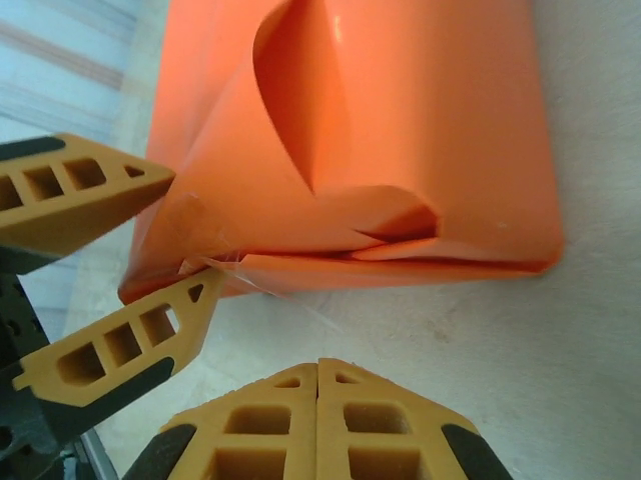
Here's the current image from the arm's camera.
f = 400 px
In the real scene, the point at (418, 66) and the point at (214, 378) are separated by 21.6 cm, point to point.
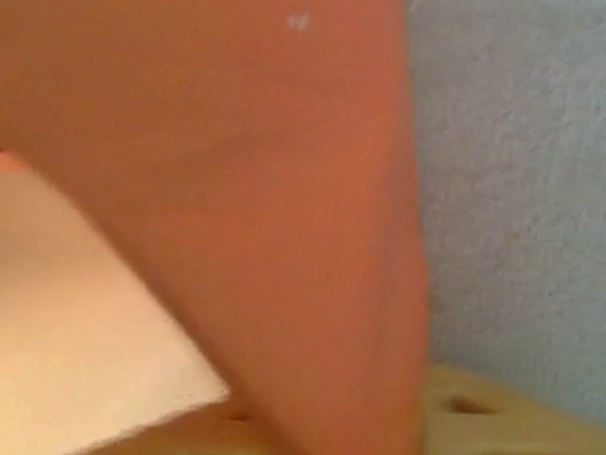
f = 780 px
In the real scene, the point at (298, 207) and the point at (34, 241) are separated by 6.2 cm, point to point.
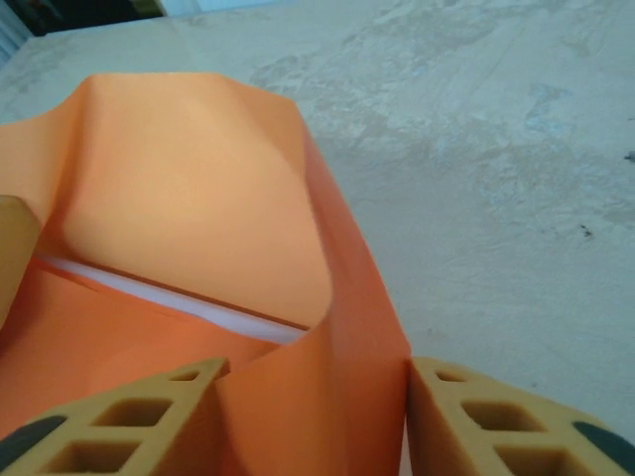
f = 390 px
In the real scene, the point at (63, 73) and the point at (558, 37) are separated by 60.3 cm, point to point.
